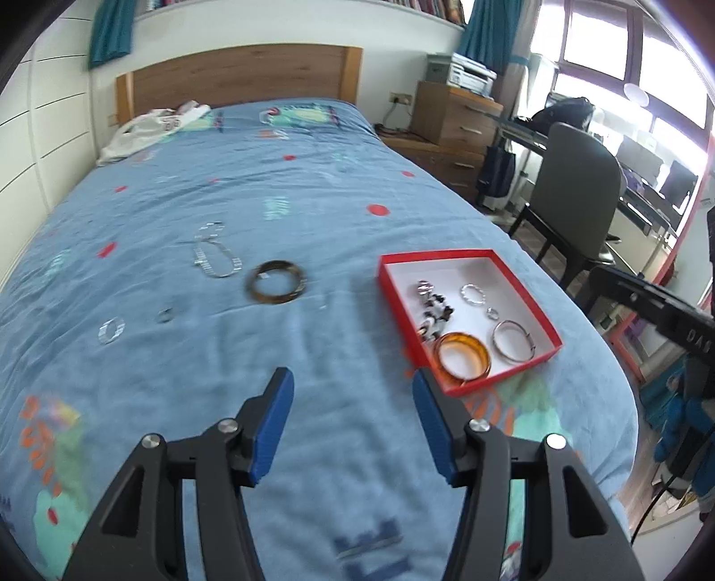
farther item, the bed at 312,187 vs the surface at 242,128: the surface at 242,128
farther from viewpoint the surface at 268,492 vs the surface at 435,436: the surface at 268,492
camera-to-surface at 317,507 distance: 18.3 cm
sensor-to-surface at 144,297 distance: 30.0 cm
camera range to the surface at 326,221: 48.0 cm
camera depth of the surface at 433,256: 39.6 cm
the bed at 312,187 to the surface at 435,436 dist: 60.2 cm
